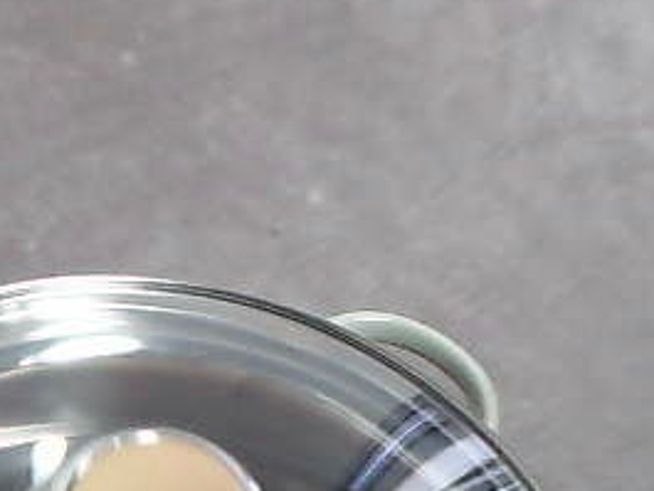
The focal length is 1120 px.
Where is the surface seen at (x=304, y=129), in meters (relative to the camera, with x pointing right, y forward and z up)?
(-0.013, 0.656, 0.066)

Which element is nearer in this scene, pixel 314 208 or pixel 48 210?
pixel 48 210

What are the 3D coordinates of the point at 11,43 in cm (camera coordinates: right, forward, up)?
(-18.5, 66.3, 11.8)

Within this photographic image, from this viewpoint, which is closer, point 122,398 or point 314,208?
point 122,398

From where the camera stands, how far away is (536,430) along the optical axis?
521 millimetres

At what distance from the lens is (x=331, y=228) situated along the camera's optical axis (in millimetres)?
597

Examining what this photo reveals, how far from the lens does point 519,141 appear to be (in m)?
0.683

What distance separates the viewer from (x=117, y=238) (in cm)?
56.1

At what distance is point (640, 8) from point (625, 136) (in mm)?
157

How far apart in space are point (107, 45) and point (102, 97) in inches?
2.04

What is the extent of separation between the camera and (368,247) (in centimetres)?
59.0

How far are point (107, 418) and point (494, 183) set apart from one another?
0.358 meters

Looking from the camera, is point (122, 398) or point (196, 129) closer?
point (122, 398)

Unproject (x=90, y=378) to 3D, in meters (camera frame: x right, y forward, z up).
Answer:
(-0.073, 0.340, -0.041)

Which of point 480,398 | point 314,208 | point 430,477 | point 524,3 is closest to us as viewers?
point 430,477

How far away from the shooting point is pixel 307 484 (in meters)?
0.357

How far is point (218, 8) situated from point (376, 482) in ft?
1.479

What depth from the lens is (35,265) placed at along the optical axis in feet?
1.756

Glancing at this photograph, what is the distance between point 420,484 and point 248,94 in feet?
1.237

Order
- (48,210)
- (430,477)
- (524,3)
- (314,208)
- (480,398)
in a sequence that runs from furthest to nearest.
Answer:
1. (524,3)
2. (314,208)
3. (48,210)
4. (480,398)
5. (430,477)

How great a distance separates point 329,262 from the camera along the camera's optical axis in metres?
0.577

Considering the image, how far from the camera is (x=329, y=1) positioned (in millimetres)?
761

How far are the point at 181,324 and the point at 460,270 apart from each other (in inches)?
10.61
